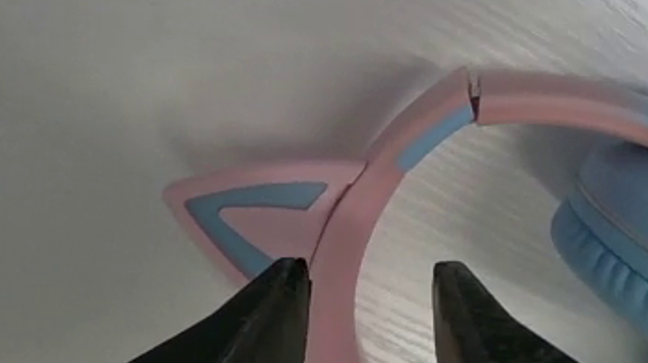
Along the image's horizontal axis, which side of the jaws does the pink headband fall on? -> Left
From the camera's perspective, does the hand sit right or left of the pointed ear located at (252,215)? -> Right
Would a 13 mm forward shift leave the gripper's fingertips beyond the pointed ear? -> No
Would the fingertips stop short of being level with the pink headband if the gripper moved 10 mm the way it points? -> Yes
